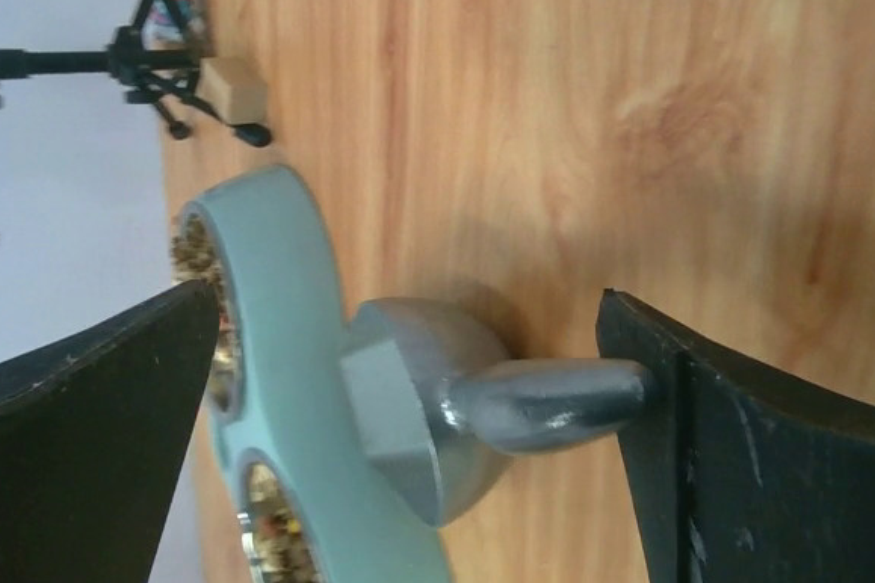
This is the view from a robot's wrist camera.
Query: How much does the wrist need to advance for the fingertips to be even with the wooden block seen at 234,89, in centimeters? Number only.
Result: 22.2
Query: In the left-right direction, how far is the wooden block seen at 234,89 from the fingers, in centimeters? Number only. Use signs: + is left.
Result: +11.0
